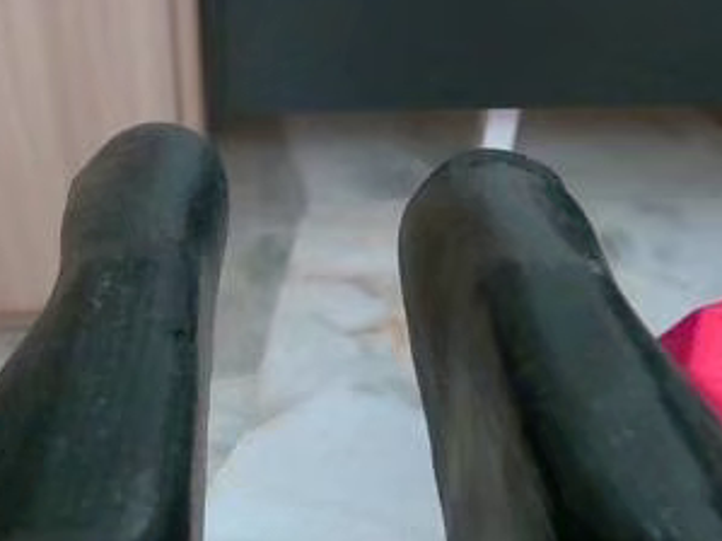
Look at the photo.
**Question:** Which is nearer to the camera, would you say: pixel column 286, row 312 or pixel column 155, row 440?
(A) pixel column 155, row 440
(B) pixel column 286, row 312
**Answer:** A

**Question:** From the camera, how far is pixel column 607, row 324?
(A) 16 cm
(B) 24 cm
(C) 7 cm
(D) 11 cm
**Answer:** C

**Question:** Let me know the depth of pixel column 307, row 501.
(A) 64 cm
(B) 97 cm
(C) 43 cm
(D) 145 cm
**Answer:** B

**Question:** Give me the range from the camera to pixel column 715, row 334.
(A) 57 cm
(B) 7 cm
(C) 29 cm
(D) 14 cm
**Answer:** A

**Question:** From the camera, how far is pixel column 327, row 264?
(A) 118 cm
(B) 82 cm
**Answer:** A

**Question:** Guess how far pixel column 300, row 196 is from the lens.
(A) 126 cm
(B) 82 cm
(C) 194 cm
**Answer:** A

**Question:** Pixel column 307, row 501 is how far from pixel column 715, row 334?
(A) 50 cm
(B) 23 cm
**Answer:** A

